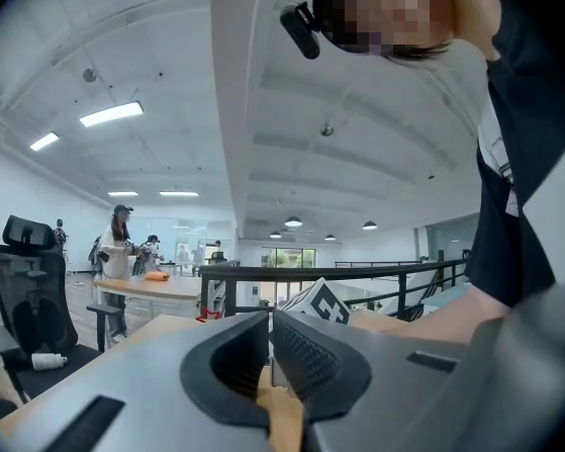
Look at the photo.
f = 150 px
measured depth of the point at [156, 131] - 8.5 ft.
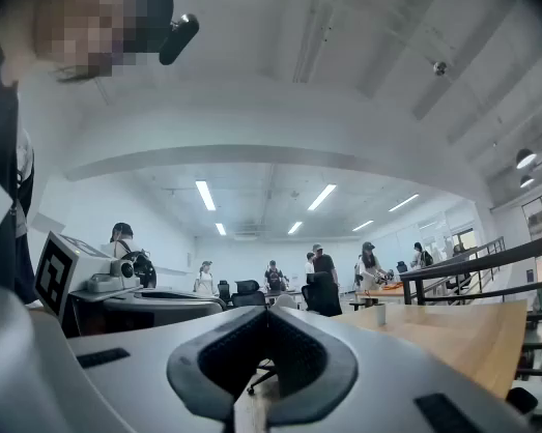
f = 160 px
measured depth of the point at [182, 209] - 15.9 ft.
